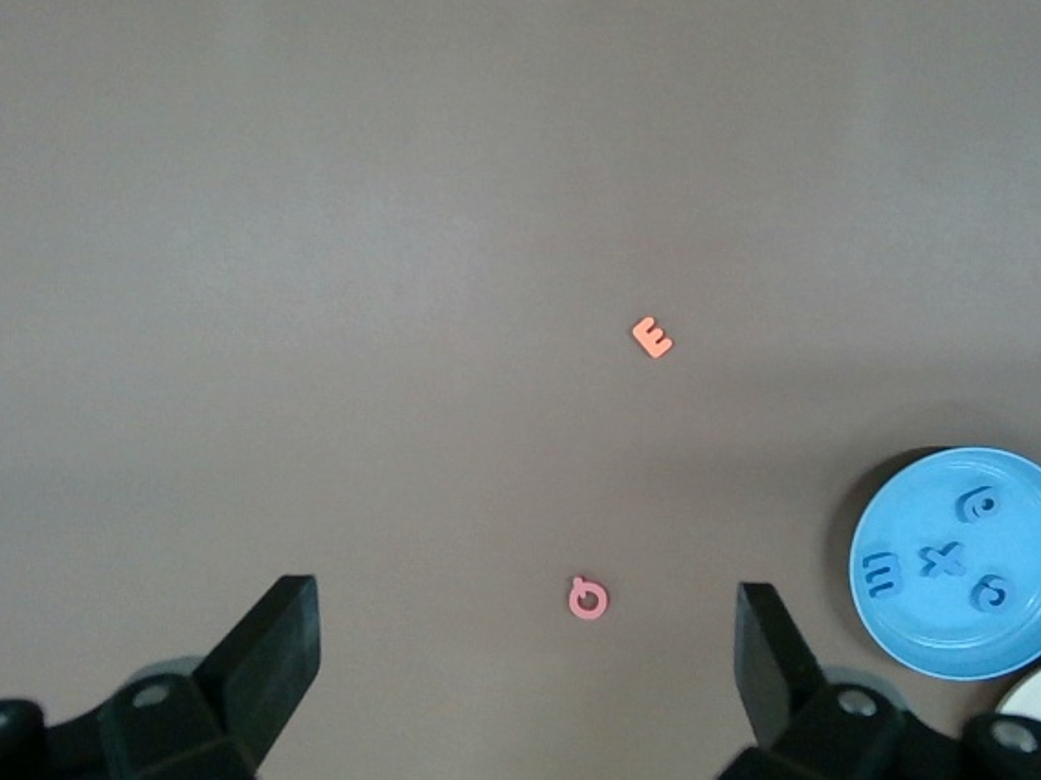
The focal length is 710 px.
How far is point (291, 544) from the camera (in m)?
0.62
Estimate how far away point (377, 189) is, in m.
0.60
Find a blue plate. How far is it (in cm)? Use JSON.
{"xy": [1040, 619], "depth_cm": 59.8}
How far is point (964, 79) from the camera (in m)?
0.59
